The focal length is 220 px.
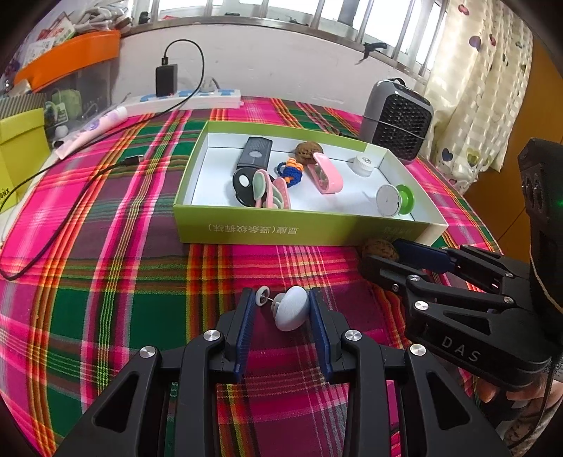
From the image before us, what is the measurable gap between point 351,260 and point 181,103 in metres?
0.384

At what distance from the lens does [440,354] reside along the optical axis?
63 mm

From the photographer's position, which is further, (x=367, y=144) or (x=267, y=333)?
(x=367, y=144)

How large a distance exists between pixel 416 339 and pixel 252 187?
0.465ft

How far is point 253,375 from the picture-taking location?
0.098m

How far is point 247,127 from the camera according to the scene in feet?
0.709

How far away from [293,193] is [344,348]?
0.498ft

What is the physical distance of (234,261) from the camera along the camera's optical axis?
14.1 cm

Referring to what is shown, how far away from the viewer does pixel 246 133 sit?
22.2cm

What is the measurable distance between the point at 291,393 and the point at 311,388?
0.011 metres

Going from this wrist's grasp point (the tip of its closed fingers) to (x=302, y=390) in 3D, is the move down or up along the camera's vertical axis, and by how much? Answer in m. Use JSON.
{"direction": "down", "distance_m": 0.048}

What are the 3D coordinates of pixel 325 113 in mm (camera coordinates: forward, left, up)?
(432, -102, 288)

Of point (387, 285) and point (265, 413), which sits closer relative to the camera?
point (265, 413)

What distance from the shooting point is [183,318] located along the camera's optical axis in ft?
0.361

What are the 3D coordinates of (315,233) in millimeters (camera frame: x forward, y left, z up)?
(149, -24, 3)

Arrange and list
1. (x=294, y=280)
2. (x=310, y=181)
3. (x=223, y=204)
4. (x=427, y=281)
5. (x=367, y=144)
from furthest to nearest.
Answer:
(x=367, y=144) → (x=310, y=181) → (x=223, y=204) → (x=294, y=280) → (x=427, y=281)

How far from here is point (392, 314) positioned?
0.136 metres

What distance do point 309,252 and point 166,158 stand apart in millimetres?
186

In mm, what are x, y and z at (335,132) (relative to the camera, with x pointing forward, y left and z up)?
(352, -99, 194)

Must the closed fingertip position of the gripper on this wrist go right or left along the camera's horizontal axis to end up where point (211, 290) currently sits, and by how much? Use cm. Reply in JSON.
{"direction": "left", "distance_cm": 4.2}

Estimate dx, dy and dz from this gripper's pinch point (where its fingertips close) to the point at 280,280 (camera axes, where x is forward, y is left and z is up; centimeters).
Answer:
(0.9, 0.0, 0.8)

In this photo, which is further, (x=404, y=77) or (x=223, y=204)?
(x=404, y=77)

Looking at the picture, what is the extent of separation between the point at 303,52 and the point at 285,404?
652mm

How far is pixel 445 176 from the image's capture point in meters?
0.629

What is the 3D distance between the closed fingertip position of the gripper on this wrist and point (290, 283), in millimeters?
12

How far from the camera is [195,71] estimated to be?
38.9 cm

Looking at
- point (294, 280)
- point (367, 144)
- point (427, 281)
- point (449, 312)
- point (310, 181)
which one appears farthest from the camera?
point (367, 144)
